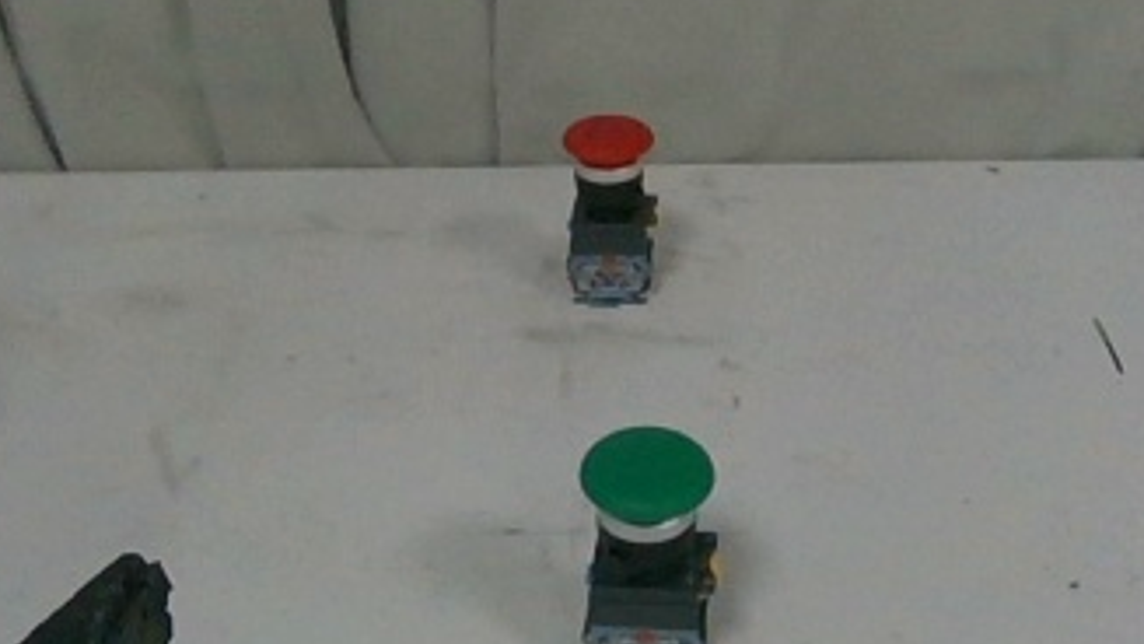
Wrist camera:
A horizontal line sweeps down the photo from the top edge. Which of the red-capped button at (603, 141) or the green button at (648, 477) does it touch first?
the red-capped button
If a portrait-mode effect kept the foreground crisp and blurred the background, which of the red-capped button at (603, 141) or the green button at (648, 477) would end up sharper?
the green button
